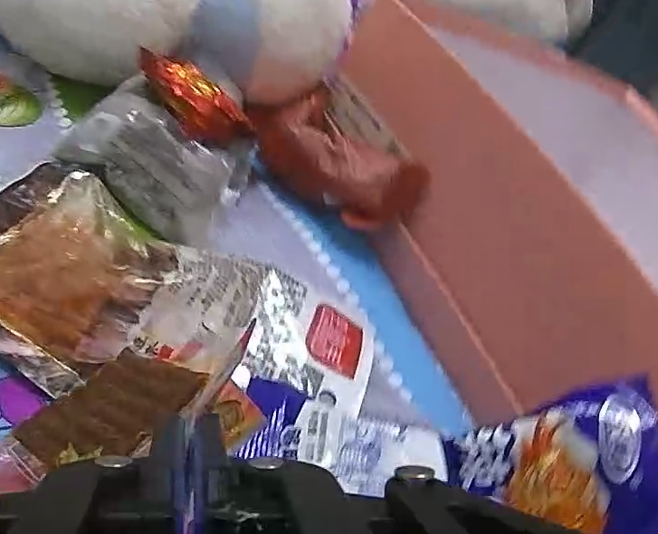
the point at (415, 348) distance to camera = 33.9 centimetres
the point at (647, 304) range from camera = 25.9 centimetres
nearer to lens (the point at (175, 195) / the point at (267, 141)) = the point at (175, 195)
depth at the point at (559, 215) = 29.3 centimetres
the point at (175, 195) ↔ the point at (559, 215) distance = 17.6 centimetres
the point at (41, 189) camera distance = 27.5 centimetres
direct distance the point at (61, 389)–the point at (647, 304) = 23.3 centimetres
